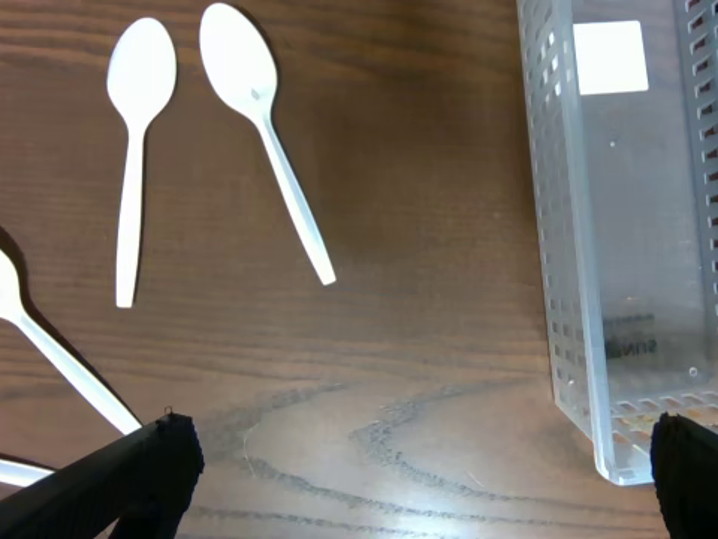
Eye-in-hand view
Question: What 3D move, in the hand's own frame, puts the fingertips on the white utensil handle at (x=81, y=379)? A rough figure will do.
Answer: left 0.19 m, then down 0.11 m, then forward 0.15 m

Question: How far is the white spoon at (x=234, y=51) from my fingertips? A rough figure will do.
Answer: 0.27 m

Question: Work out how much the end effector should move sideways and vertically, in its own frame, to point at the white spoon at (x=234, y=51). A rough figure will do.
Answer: left 0.11 m, then up 0.06 m

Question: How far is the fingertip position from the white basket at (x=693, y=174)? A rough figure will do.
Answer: 0.29 m

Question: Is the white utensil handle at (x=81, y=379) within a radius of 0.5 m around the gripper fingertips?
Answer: yes

